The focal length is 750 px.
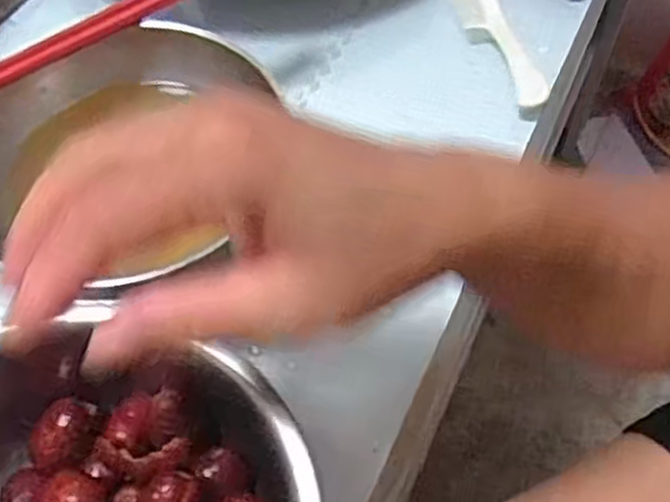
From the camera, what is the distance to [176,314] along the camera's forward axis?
22.0cm

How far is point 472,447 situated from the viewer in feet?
2.832

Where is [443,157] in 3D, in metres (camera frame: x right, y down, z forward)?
(0.036, -0.031, 0.242)

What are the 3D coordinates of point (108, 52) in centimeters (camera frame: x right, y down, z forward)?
(-11.5, -10.4, 40.0)

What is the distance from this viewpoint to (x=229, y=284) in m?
0.216

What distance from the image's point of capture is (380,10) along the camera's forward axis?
0.514m

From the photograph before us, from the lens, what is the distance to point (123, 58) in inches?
15.79

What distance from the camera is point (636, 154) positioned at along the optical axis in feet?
3.604

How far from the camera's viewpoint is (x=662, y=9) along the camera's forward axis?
980 millimetres

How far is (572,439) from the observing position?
86.2 centimetres

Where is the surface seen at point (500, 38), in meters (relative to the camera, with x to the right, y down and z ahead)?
(0.111, -0.142, 0.485)

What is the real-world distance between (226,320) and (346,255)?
0.129 feet

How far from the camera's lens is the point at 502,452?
0.865 m

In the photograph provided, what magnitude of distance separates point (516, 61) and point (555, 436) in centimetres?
53.7

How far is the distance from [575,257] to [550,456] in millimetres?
666
